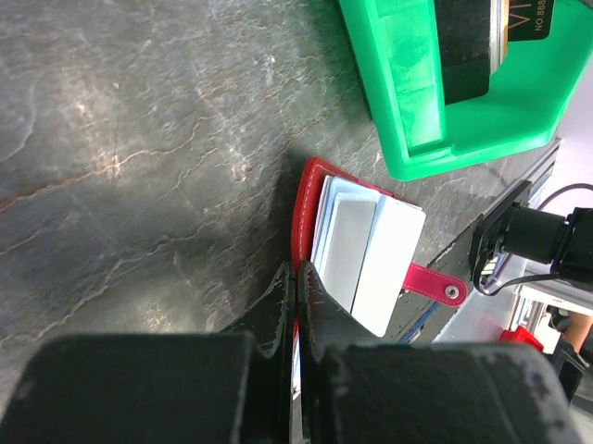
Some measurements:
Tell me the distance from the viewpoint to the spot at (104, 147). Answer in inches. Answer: 4.0 in
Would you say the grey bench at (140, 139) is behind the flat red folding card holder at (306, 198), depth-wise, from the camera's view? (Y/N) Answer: N
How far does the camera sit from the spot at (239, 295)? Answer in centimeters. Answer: 15.8 cm
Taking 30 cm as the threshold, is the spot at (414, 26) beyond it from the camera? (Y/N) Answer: N
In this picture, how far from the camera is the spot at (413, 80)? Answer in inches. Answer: 5.5 in
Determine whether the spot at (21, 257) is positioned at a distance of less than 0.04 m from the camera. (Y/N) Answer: N
